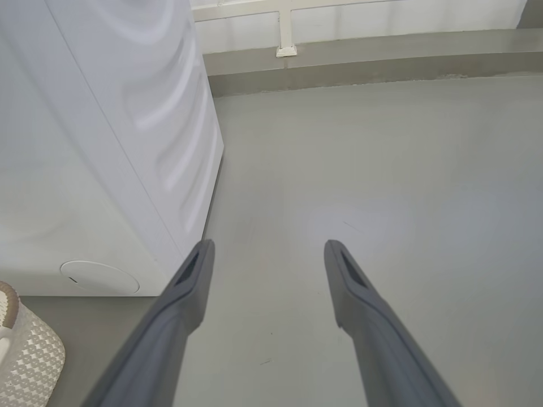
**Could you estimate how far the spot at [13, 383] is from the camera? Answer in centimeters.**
29.0 centimeters

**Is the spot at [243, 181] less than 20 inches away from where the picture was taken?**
nope

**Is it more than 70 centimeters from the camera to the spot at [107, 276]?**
nope

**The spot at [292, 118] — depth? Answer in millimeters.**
795 millimeters

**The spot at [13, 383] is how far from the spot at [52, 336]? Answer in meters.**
0.078 meters

